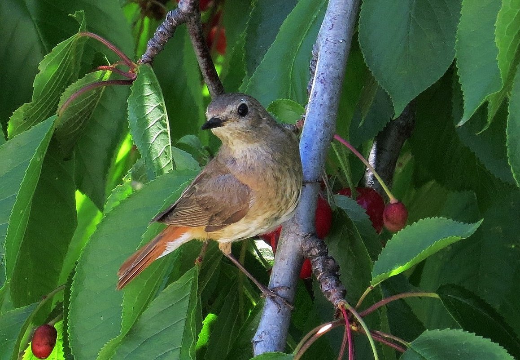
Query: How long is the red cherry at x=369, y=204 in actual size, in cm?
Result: 2.9 cm
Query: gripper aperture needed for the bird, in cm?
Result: 6.4 cm
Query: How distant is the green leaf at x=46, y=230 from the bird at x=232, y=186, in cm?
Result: 10.1 cm
